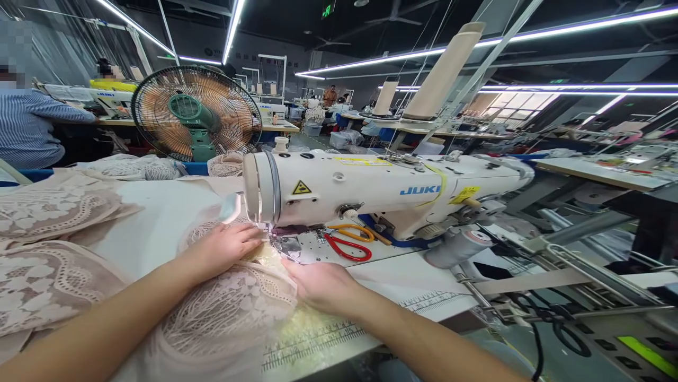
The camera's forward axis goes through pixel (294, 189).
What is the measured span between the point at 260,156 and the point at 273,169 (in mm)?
28

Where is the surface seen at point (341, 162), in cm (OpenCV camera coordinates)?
(5.9, -4.6, 21.1)

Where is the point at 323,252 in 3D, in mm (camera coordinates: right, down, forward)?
(58, 165, 336)

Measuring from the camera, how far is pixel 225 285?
23.5 centimetres

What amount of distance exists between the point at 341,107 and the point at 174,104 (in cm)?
461.4

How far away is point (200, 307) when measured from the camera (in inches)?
8.32

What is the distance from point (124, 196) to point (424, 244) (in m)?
0.731

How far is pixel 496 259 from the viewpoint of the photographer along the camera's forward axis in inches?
13.62

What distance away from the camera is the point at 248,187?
0.165 m

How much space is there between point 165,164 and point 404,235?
0.777m

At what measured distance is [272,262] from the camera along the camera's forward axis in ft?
0.985

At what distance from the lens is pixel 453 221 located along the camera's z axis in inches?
12.93

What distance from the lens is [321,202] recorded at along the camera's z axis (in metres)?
0.185

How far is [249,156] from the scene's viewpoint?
18.0cm

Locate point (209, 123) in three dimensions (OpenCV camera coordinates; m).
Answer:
(-0.333, -0.348, 0.652)

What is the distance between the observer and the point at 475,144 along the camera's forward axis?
11.008 ft
